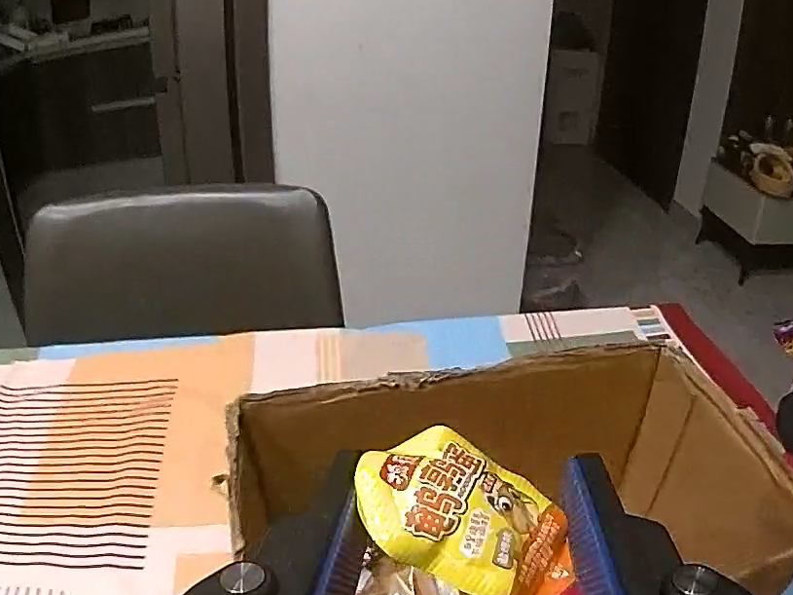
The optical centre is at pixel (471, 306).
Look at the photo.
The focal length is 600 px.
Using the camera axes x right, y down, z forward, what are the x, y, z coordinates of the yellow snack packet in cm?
[-0.3, 3.5, 10.4]
